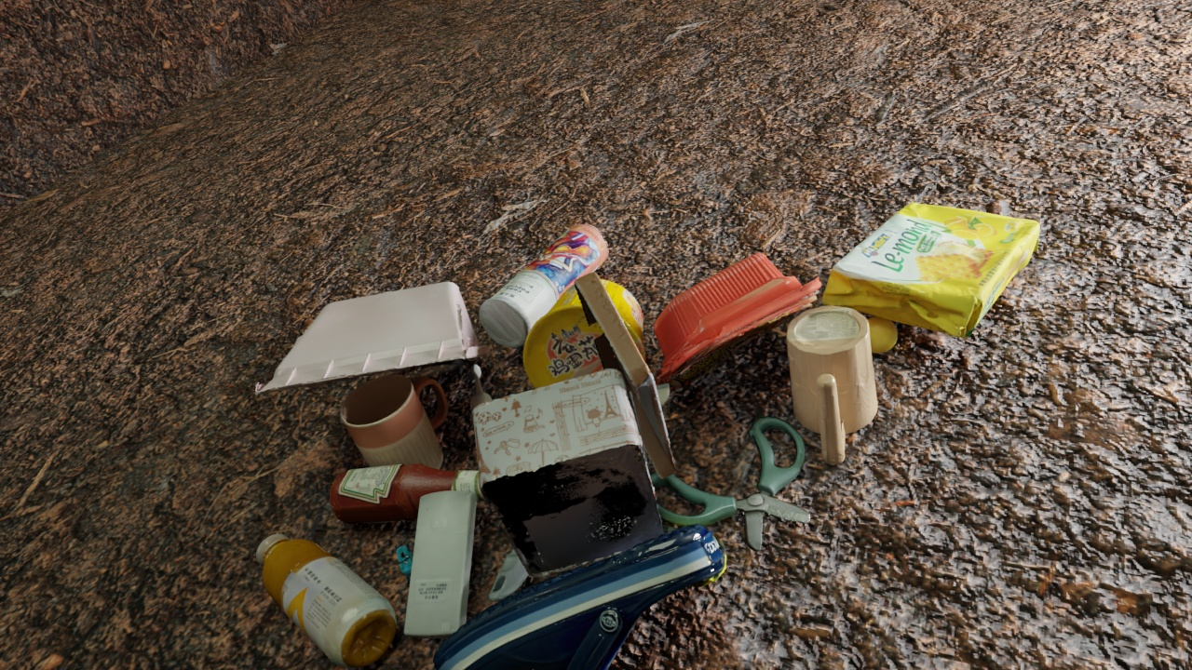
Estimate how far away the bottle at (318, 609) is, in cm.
81.3
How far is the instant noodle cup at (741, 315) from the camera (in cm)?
90.9
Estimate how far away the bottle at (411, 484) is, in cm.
88.2
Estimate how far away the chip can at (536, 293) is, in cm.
112.0
